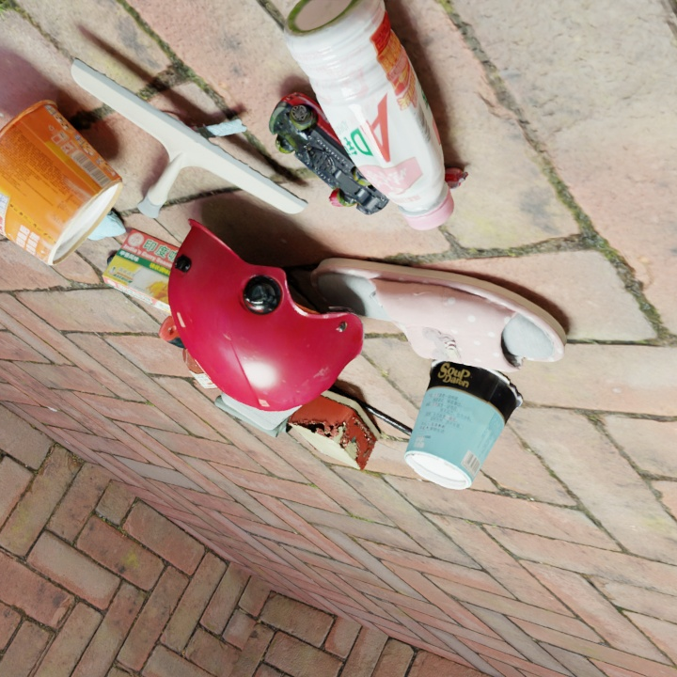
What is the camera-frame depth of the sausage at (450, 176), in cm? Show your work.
Opposite edges: (328, 198), (468, 175)
True size parallel to the image plane ≈ 12.0 cm
Size in the image = √((468 − 328)² + (198 − 175)²) = 142 px
Focal length ≈ 860 px
Depth = focal length × true size / size in the image = 860 × 12.0 / 142 = 72.7 cm
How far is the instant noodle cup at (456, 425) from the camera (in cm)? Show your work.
Opposite edges: (481, 368), (444, 487)
True size parallel to the image plane ≈ 14.1 cm
Size in the image = √((481 − 444)² + (487 − 368)²) = 125 px
Depth = focal length × true size / size in the image = 860 × 14.1 / 125 = 97.0 cm
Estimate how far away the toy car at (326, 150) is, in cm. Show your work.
Opposite edges: (283, 97), (369, 214)
True size parallel to the image plane ≈ 11.9 cm
Size in the image = √((369 − 283)² + (214 − 97)²) = 145 px
Depth = focal length × true size / size in the image = 860 × 11.9 / 145 = 70.6 cm
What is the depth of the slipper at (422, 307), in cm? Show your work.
Opposite edges: (319, 294), (565, 338)
True size parallel to the image plane ≈ 24.9 cm
Size in the image = √((565 − 319)² + (338 − 294)²) = 250 px
Depth = focal length × true size / size in the image = 860 × 24.9 / 250 = 85.7 cm
